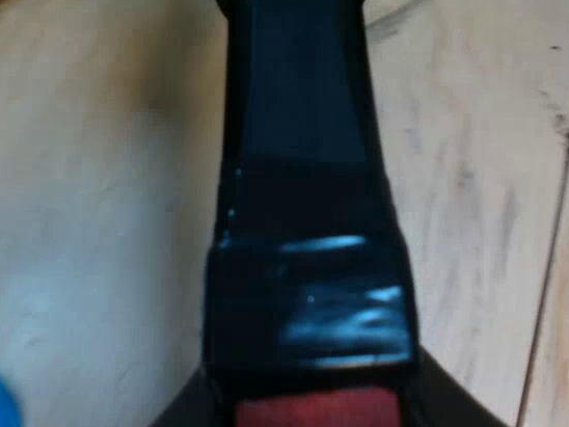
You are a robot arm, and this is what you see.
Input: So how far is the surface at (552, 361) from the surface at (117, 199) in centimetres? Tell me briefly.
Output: Measured point to point, the surface at (552, 361) and the surface at (117, 199) are 18.0 centimeters apart.
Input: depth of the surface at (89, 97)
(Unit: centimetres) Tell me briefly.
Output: The surface at (89, 97) sits 26.1 centimeters from the camera.
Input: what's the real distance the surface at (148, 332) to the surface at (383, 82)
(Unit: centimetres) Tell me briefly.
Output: The distance of the surface at (148, 332) from the surface at (383, 82) is about 14.7 centimeters.
